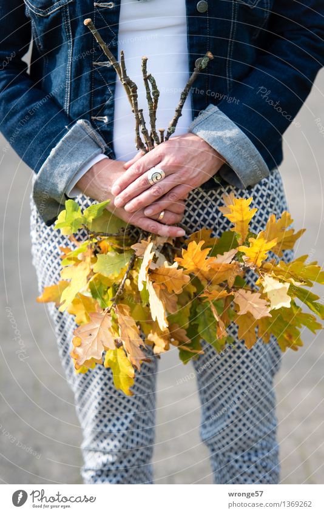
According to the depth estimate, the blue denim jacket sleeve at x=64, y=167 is one hundred twenty-two centimetres from the camera.
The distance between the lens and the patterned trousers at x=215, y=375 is one hundred thirty-four centimetres.
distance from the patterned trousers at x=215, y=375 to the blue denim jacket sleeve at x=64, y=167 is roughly forty-one centimetres
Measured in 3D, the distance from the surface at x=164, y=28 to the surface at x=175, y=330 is forty-three centimetres.
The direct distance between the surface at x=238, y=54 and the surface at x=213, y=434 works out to sixty centimetres.
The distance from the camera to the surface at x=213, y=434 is one hundred thirty-eight centimetres.
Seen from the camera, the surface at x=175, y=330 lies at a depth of one hundred twenty-four centimetres.
